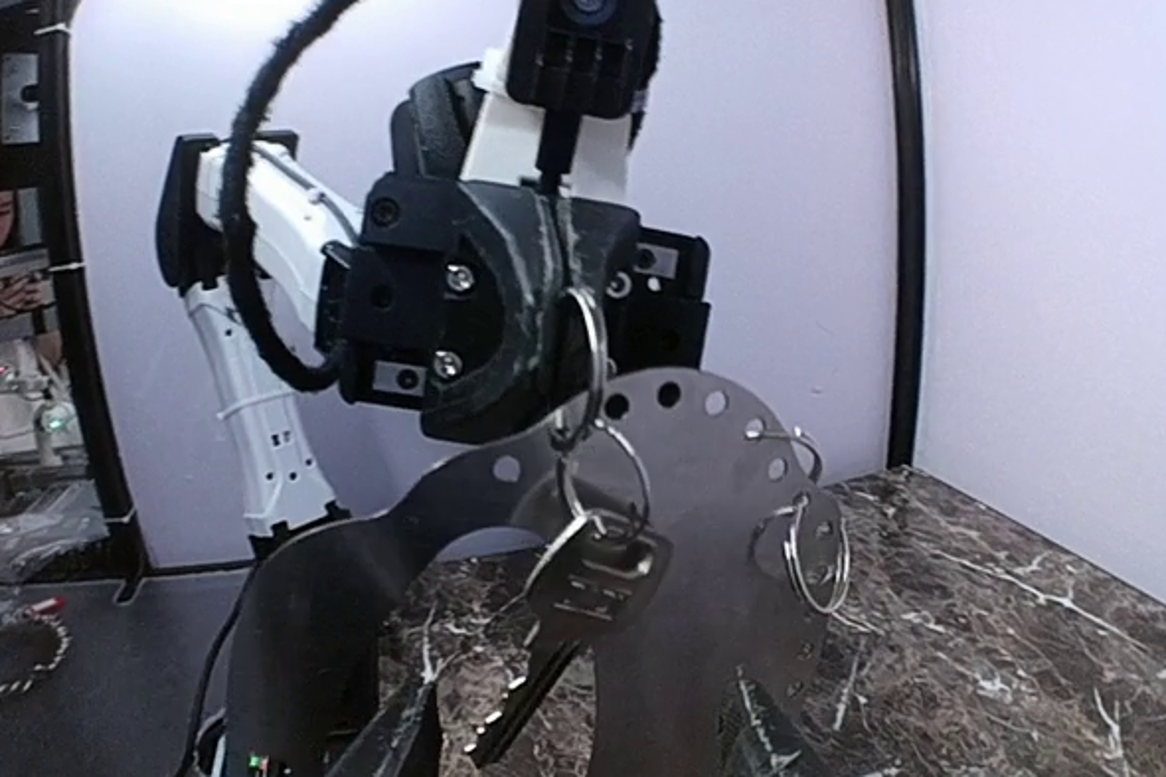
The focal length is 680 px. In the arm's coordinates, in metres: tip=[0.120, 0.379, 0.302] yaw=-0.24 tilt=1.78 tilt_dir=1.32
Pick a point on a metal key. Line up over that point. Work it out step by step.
Metal key: pixel (591, 584)
Where the gripper would land: below the picture
Offset right in the picture: about 0.002 m
Offset up in the picture: about 0.011 m
Picture right, in the arm's axes = (cos(yaw), sin(yaw)) = (cos(-0.24), sin(-0.24)) = (0.971, -0.238)
Picture up, in the arm's axes = (-sin(yaw), cos(yaw)) = (0.238, 0.971)
Move = offset right * picture right + offset up * picture up = 0.002 * (0.971, -0.238) + 0.011 * (0.238, 0.971) = (0.005, 0.010) m
New position = tip + move = (0.120, 0.379) + (0.005, 0.010) = (0.125, 0.389) m
Length of the move = sqrt(0.005^2 + 0.010^2) = 0.011 m
Lined up before moving (within 0.02 m)? 0.011 < 0.02, so yes
